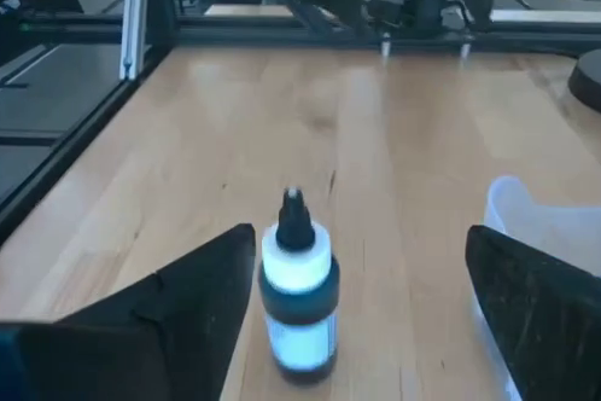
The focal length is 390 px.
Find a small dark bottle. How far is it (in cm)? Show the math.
Position in the image: (298, 268)
Edges: (259, 284), (338, 287)
Apparent size = √((338 − 259)² + (287 − 284)²) = 79 px
Real size ≈ 3.2 cm
Distance from the camera = focal length × real size / apparent size = 390 × 3.2 / 79 = 15.8 cm
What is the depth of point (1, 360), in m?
0.034
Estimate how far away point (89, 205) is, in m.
0.303
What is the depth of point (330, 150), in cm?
36.3
